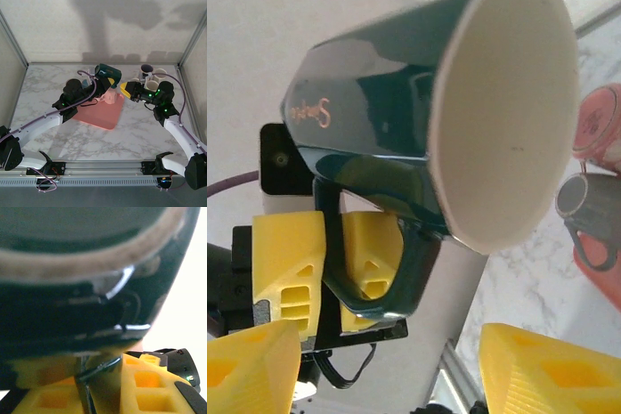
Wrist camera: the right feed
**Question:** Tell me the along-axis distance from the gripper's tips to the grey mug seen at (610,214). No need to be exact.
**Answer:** 27 cm.

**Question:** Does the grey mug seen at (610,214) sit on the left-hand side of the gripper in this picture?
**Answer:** No.

